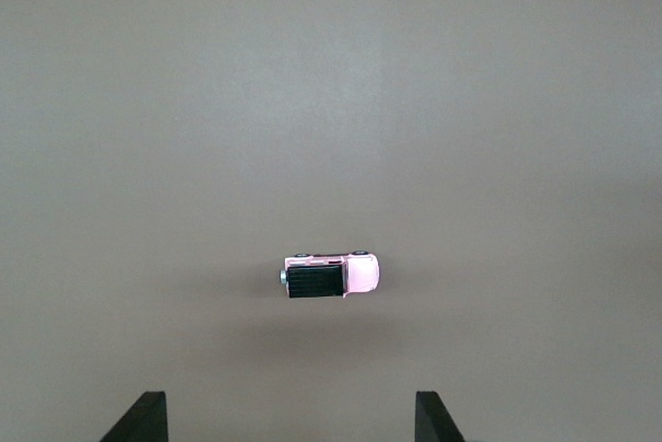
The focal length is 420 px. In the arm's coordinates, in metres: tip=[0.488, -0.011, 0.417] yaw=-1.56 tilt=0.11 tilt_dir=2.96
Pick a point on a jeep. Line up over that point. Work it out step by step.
Jeep: at (331, 275)
Spot straight below the gripper: (318, 224)
Offset right in the picture ~ 0.017 m
Offset up in the picture ~ -0.056 m
Picture right, in the arm's axes = (cos(yaw), sin(yaw)) = (cos(-1.56), sin(-1.56)) = (0.011, -1.000)
Picture up, in the arm's axes = (-sin(yaw), cos(yaw)) = (1.000, 0.011)
Move = offset right * picture right + offset up * picture up = 0.017 * (0.011, -1.000) + (-0.056) * (1.000, 0.011) = (-0.056, -0.018) m
Target = tip + move = (0.488, -0.011) + (-0.056, -0.018) = (0.432, -0.029) m
Distance to move = sqrt((-0.056)**2 + (-0.018)**2) = 0.059 m
Lined up already (within 0.02 m)? 0.059 >= 0.02, so no
